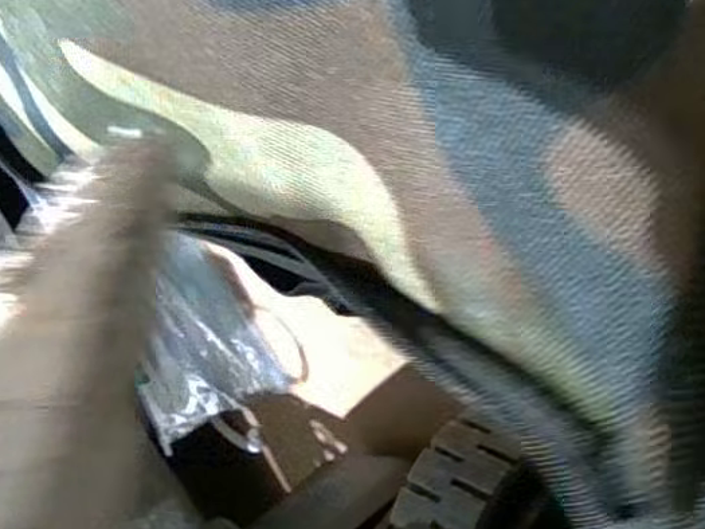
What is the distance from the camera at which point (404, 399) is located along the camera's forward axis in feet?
2.081

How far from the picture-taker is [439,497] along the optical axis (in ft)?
1.516

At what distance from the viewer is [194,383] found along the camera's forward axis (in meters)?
0.771

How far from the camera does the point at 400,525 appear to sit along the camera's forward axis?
460 millimetres

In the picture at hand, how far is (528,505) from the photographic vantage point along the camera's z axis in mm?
467

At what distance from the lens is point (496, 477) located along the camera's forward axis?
0.455 metres
